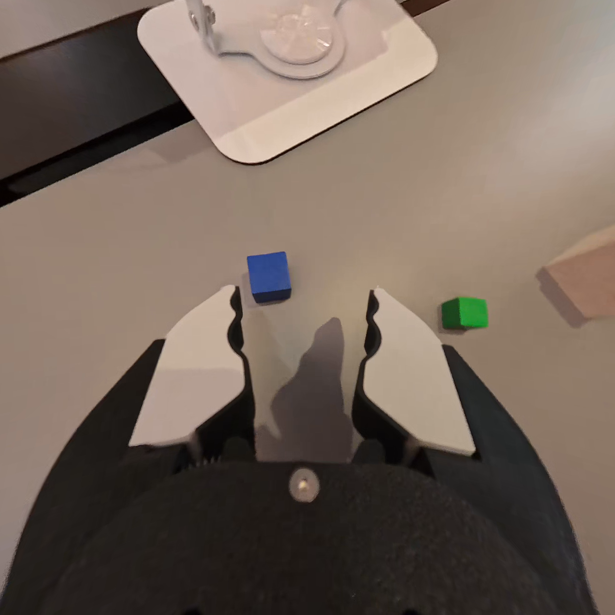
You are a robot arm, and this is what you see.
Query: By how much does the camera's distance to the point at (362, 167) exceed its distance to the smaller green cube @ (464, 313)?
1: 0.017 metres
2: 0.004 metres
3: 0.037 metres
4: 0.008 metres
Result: 3
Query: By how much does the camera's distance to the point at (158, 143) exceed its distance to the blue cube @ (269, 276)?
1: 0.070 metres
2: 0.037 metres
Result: 2
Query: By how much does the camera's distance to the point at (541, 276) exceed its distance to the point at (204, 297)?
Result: 0.030 metres
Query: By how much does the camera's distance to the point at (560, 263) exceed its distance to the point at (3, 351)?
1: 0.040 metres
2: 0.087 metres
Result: 1
